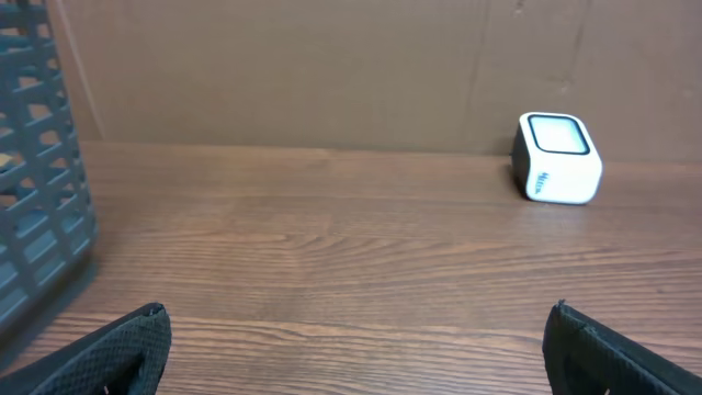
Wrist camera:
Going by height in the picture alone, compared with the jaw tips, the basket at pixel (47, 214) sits higher.
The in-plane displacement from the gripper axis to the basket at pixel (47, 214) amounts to 22.6 cm to the left and 5.3 cm down.
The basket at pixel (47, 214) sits 28.1 cm from the gripper's fingertips.
